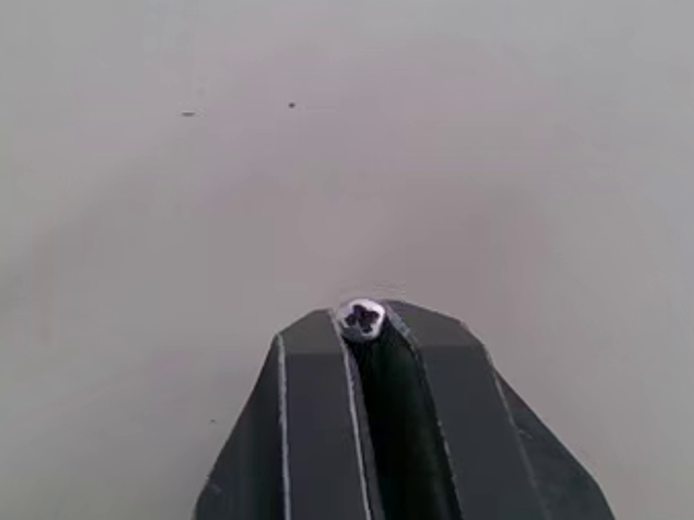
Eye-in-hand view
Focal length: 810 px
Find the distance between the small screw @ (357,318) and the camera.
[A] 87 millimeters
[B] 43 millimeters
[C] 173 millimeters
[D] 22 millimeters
A
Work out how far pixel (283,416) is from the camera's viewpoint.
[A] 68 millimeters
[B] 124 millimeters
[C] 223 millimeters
A
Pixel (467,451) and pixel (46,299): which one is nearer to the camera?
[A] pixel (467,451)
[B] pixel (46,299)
A
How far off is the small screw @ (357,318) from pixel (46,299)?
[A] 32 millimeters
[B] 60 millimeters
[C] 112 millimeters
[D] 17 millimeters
B
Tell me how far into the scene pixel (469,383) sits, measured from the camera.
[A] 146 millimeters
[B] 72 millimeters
B
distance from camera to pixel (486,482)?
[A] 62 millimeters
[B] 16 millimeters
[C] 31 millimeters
A
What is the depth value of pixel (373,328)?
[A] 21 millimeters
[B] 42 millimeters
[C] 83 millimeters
C
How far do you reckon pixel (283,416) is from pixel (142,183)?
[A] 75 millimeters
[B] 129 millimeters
A
